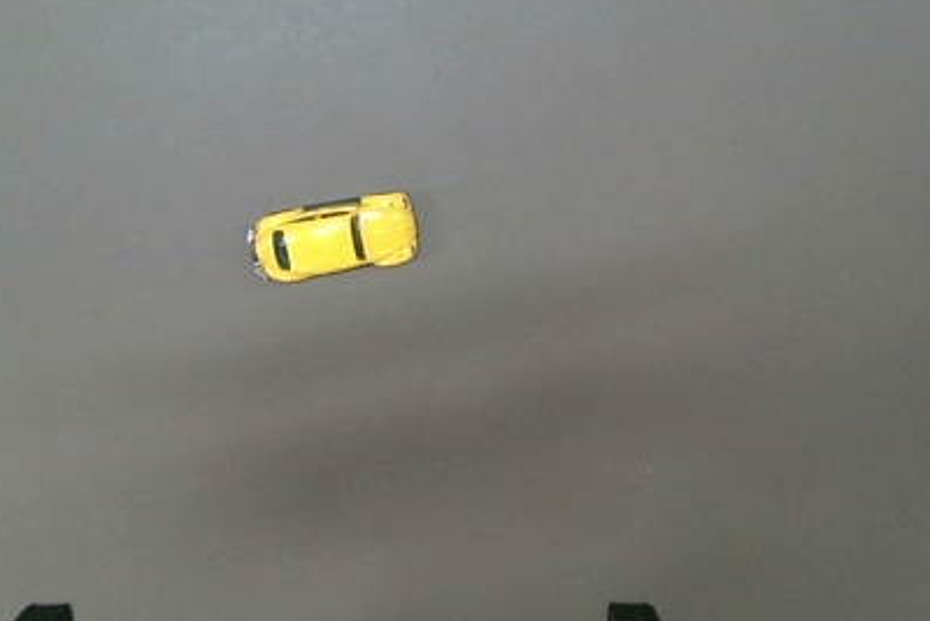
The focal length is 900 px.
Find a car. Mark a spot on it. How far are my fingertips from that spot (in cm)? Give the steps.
Where the fingertips would meet: at (343, 618), depth: about 16.4 cm
Car: at (331, 236), depth: about 57.9 cm
Ahead = object depth - fingertip depth = 57.9 - 16.4 = 41.5 cm
Right of the fingertips: about -3.4 cm
Down from the fingertips: about -8.9 cm
Total distance = sqrt(ahead^2 + right^2 + down^2) = sqrt(41.5^2 + (-3.4)^2 + (-8.9)^2) = 42.6 cm
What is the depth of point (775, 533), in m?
0.651
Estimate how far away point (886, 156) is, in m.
0.601
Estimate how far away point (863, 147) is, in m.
0.600
